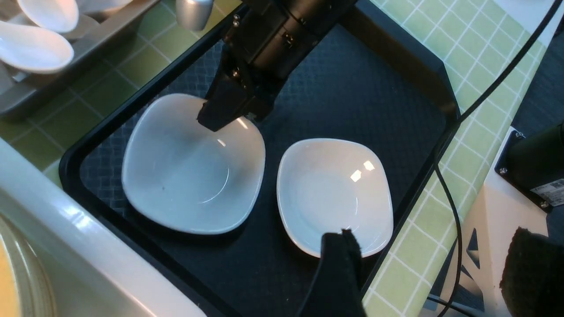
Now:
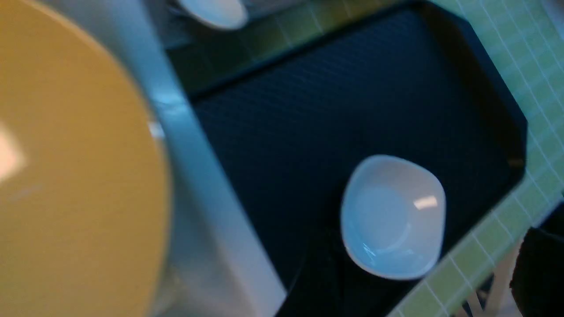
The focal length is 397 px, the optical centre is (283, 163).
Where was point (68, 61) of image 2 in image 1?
out of view
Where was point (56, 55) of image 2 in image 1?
out of view
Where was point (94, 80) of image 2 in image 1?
out of view
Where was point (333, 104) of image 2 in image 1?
hidden
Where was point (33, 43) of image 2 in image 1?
out of view
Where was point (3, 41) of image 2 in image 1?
out of view
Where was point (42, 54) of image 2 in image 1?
out of view
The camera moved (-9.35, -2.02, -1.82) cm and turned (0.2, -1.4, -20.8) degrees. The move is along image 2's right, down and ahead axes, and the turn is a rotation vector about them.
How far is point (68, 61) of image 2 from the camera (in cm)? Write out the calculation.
Same point in image 1: out of view, so can't triangulate
Depth by eye ≈ 21.8 cm
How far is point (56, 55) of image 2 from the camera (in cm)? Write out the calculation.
Same point in image 1: out of view, so can't triangulate
Depth by eye ≈ 21.6 cm
